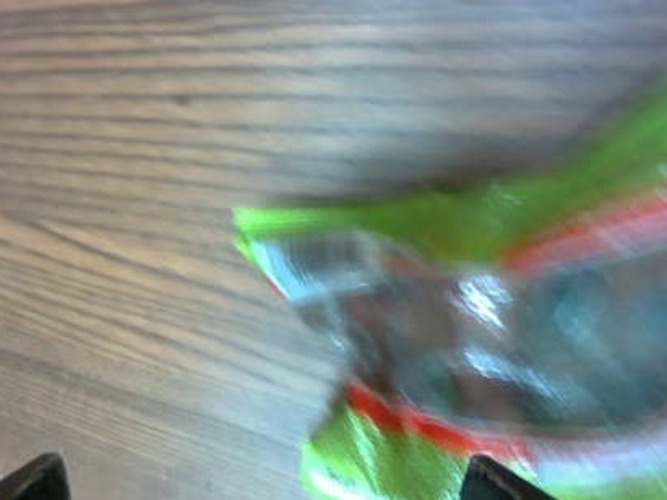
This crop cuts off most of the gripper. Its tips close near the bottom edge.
remaining gripper advance to the packet located at column 513, row 301? In mm, please.
88 mm.
Which way should the end effector shift to line up with the packet located at column 513, row 301, left or right?
Right.
